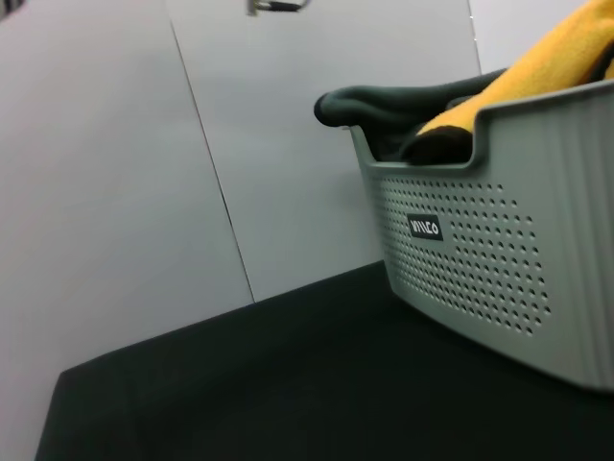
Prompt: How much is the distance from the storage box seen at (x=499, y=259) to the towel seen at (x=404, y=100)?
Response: 8.4 inches

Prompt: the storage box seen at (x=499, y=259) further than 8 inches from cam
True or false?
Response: true

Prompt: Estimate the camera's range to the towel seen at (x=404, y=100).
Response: 21.9 inches

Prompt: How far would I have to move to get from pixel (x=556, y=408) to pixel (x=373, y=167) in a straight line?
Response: 10.3 inches

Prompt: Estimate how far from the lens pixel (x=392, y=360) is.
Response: 19.6 inches

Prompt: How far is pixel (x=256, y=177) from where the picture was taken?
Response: 28.4 inches

